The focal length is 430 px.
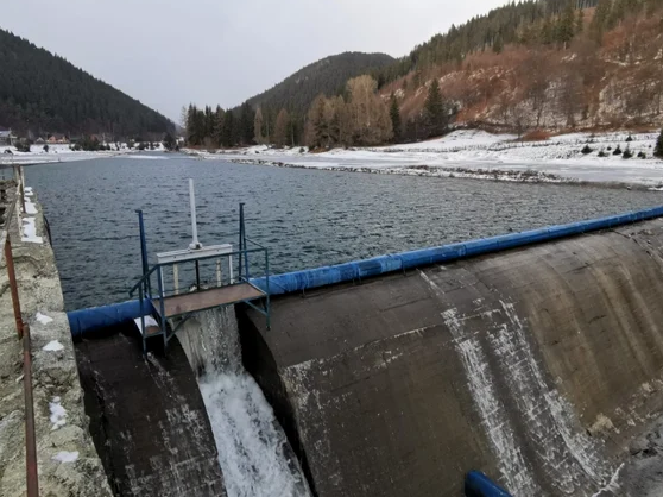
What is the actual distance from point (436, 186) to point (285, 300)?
35585mm

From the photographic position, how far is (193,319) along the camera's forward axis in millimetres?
7224

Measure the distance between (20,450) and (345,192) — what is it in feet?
118

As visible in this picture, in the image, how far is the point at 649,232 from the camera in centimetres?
1611

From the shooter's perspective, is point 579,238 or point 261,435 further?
point 579,238

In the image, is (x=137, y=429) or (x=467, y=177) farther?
(x=467, y=177)

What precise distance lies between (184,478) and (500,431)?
564 cm

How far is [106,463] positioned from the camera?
5328 mm

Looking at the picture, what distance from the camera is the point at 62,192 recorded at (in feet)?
123

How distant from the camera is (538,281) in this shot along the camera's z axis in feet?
36.8

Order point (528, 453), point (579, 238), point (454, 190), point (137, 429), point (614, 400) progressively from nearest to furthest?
point (137, 429)
point (528, 453)
point (614, 400)
point (579, 238)
point (454, 190)

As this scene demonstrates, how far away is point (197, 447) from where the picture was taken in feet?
19.8

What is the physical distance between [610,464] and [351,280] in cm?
642

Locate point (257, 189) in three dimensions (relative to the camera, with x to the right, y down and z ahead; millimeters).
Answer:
(-6835, -5414, 39579)

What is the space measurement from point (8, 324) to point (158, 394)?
2.13 metres

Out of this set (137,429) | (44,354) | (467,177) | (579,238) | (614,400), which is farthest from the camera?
(467,177)

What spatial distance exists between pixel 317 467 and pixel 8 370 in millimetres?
4246

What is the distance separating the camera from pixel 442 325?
351 inches

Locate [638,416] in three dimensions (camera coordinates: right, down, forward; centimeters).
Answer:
(714, 391, 1037)

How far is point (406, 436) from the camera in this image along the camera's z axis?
730cm

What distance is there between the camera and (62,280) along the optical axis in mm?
15097

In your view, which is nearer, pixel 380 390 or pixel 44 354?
pixel 44 354

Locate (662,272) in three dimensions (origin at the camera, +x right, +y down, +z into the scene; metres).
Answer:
(10.57, 0.77, 14.16)
